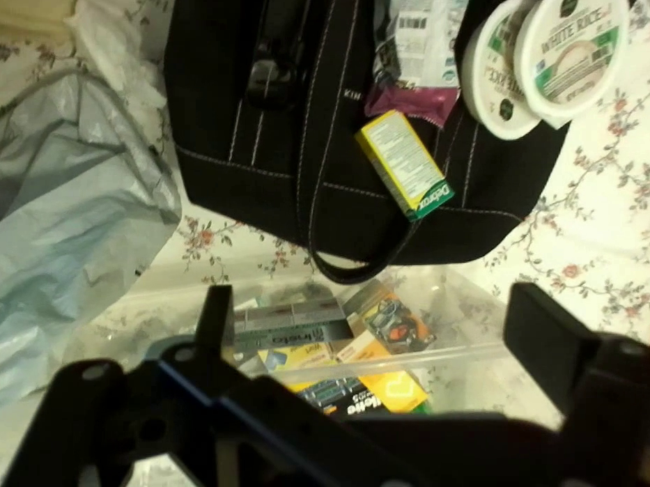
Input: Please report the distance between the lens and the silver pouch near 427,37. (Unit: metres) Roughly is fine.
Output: 0.45m
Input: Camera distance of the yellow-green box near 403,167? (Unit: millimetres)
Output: 492mm
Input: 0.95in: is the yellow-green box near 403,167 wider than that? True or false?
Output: true
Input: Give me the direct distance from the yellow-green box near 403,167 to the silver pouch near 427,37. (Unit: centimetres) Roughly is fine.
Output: 12cm
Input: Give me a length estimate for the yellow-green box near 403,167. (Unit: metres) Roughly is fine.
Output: 0.11m
